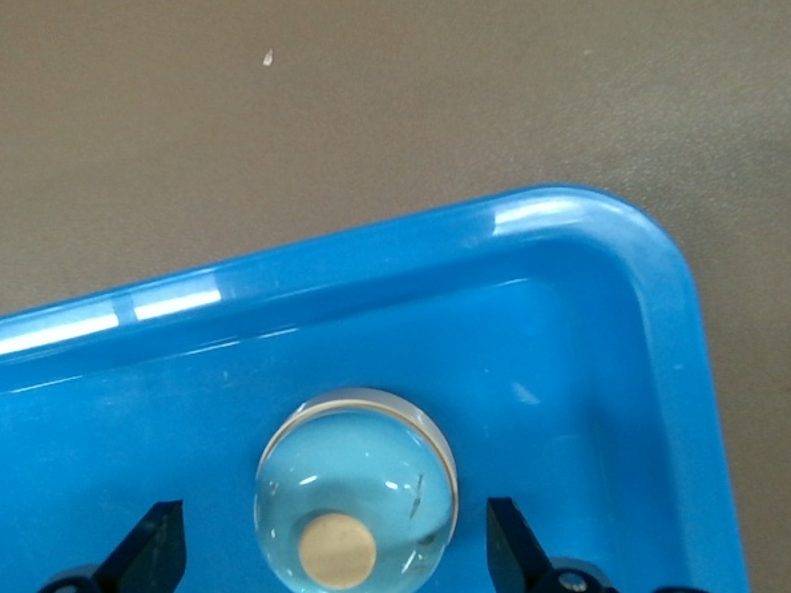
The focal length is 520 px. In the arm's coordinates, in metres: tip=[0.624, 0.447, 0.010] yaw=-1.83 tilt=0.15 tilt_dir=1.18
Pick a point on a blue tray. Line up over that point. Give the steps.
Blue tray: pixel (578, 346)
Spot straight below the gripper: (334, 508)
Offset right in the image ~ 0.076 m
Offset up in the image ~ 0.051 m
Image right, in the arm's axes = (cos(yaw), sin(yaw)) = (cos(-1.83), sin(-1.83)) = (-0.256, -0.967)
Image up, in the arm's axes = (-sin(yaw), cos(yaw)) = (0.967, -0.256)
Move = offset right * image right + offset up * image up = 0.076 * (-0.256, -0.967) + 0.051 * (0.967, -0.256) = (0.030, -0.087) m
New position = tip + move = (0.624, 0.447) + (0.030, -0.087) = (0.654, 0.360) m
Distance to move = sqrt(0.030**2 + (-0.087)**2) = 0.092 m
Lined up to begin with (within 0.02 m)? 0.092 >= 0.02, so no
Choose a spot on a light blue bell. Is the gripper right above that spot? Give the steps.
Light blue bell: pixel (355, 500)
Spot straight below the gripper: (334, 508)
Offset right in the image ~ 0.011 m
Offset up in the image ~ 0.015 m
Image right, in the arm's axes = (cos(yaw), sin(yaw)) = (cos(-1.83), sin(-1.83)) = (-0.256, -0.967)
Image up, in the arm's axes = (-sin(yaw), cos(yaw)) = (0.967, -0.256)
Move = offset right * image right + offset up * image up = 0.011 * (-0.256, -0.967) + 0.015 * (0.967, -0.256) = (0.012, -0.014) m
New position = tip + move = (0.624, 0.447) + (0.012, -0.014) = (0.636, 0.433) m
Distance to move = sqrt(0.012**2 + (-0.014)**2) = 0.018 m
Lined up (within 0.02 m)? 0.018 < 0.02, so yes
